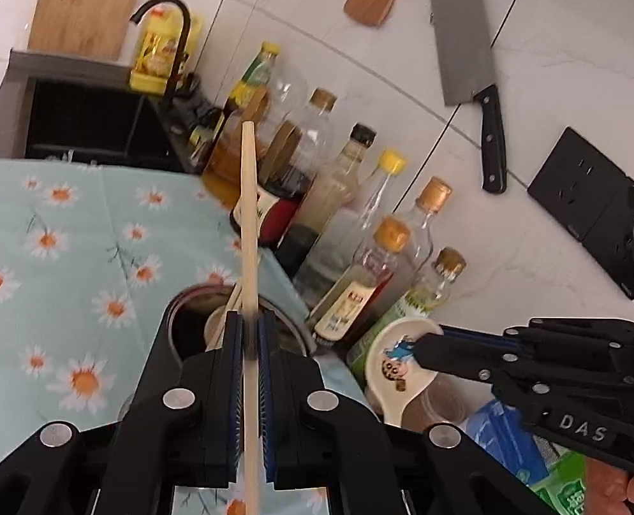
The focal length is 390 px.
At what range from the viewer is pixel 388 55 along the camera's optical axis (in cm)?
52.0

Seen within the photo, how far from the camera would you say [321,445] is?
7.4cm

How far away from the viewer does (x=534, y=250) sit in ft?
1.28

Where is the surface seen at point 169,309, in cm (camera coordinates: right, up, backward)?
(-9.3, -3.5, -23.9)

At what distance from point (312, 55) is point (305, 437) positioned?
68.9cm

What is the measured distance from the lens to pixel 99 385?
0.32m

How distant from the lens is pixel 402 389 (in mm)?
194

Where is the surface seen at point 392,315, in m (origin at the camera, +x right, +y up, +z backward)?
(0.092, -0.070, -0.467)

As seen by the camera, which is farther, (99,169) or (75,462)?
(99,169)

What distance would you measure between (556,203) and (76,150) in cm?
103.6

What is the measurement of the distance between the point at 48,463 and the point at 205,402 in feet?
0.12

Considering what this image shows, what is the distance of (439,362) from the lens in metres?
0.18

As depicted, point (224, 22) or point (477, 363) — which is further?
point (224, 22)

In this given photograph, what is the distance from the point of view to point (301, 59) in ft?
2.17

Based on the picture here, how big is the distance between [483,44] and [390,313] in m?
0.35

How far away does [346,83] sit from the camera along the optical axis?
58.6 centimetres

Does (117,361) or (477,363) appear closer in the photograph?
(477,363)
